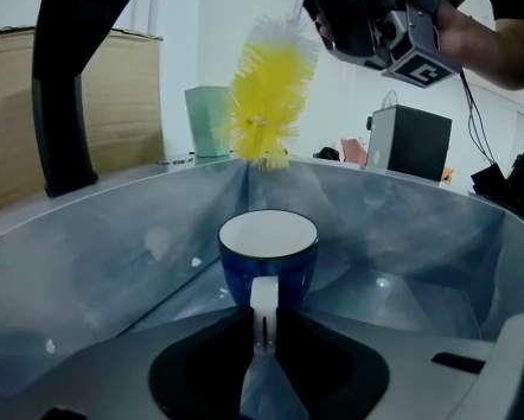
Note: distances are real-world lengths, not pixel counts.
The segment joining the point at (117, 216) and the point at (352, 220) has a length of 10.1 inches.
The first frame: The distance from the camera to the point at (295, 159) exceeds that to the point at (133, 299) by 3.9 inches.
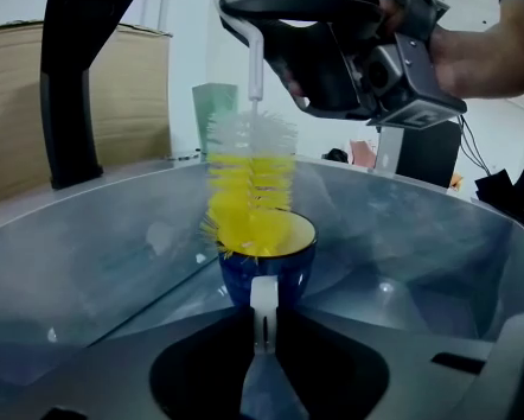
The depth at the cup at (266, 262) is 4.6 inches.
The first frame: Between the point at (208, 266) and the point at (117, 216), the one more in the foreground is the point at (117, 216).
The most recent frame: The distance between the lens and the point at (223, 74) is 22.7 inches.
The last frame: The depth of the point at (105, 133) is 7.6 inches.
